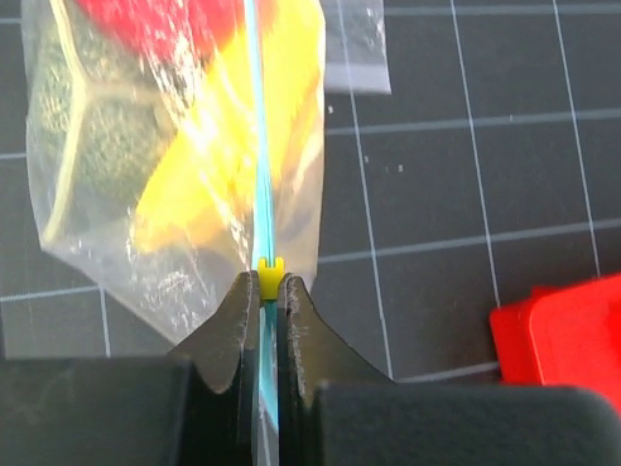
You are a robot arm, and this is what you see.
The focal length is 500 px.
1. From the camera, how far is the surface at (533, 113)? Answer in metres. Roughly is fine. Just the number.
0.46
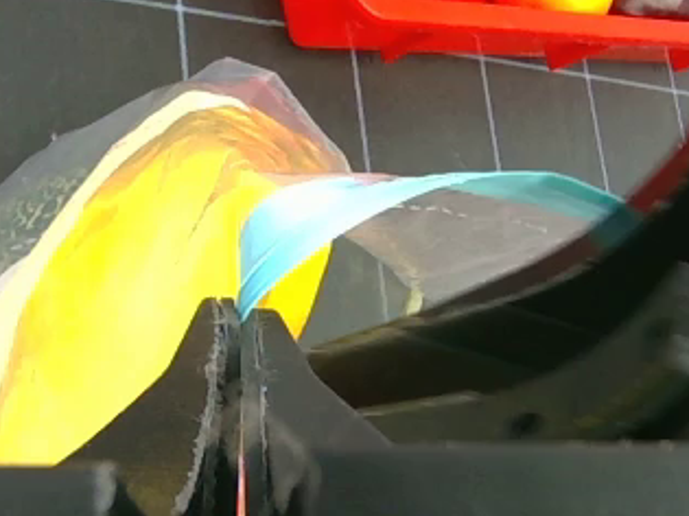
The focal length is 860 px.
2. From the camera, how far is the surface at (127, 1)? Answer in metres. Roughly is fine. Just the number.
0.41
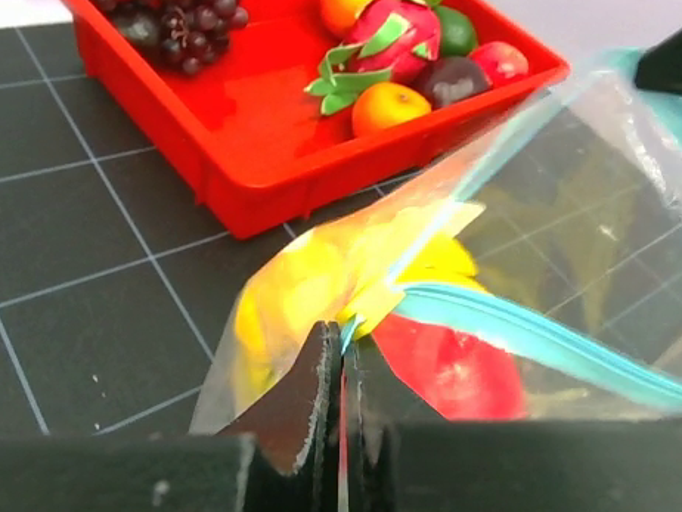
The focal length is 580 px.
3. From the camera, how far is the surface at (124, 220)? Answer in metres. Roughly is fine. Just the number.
0.44
